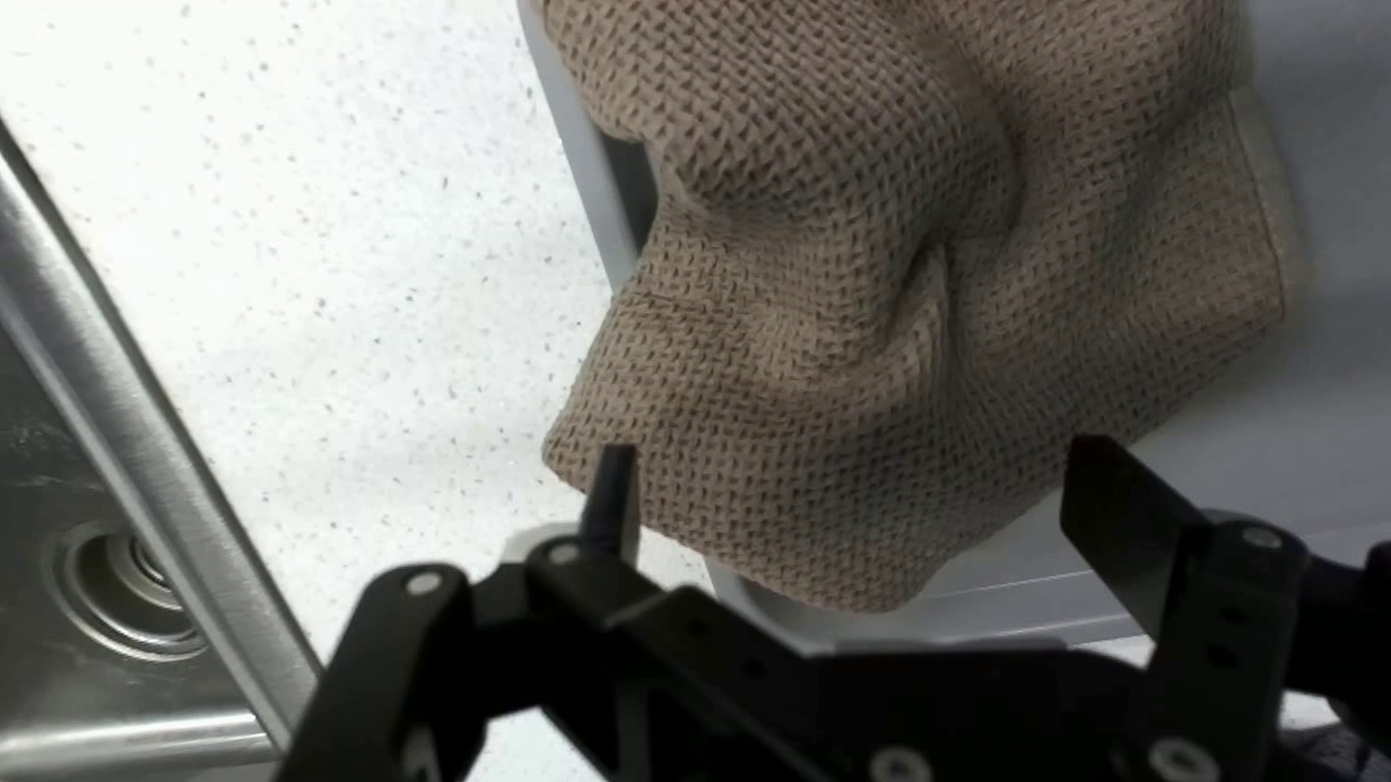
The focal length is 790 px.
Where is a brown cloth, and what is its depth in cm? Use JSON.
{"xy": [869, 327], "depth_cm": 20.1}
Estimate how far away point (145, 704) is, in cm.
55.2
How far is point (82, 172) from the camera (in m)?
0.257
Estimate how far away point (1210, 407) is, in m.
0.265
